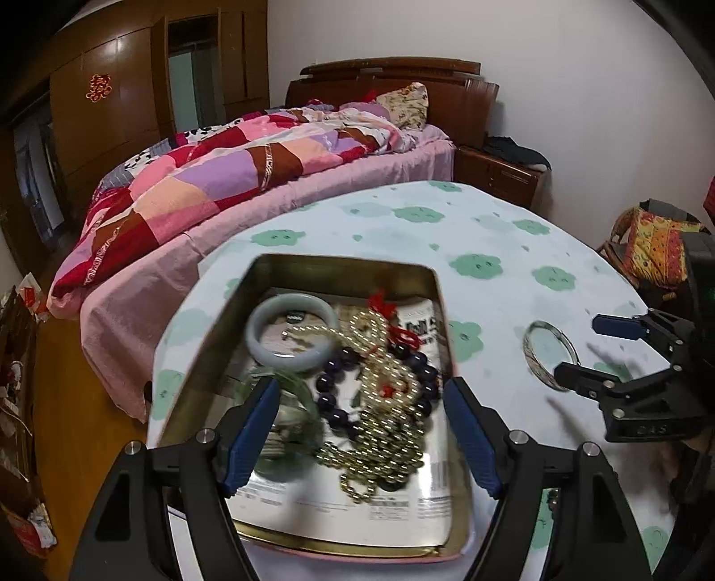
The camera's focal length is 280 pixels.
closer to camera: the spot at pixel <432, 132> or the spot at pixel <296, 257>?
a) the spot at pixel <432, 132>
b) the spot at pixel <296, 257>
b)
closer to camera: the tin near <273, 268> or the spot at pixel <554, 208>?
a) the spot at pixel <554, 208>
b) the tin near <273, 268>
b)
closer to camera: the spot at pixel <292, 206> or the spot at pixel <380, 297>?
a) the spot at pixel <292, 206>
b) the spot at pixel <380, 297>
b)
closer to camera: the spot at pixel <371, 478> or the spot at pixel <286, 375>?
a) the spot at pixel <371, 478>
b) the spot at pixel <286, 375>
a)
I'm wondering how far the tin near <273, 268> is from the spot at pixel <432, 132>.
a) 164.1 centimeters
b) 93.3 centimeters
a)
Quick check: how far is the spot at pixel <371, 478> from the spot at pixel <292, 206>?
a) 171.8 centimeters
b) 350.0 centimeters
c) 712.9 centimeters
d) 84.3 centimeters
d)
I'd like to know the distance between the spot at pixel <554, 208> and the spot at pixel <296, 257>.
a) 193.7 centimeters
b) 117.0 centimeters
a)
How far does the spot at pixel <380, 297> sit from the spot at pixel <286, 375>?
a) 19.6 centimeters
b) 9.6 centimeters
b)
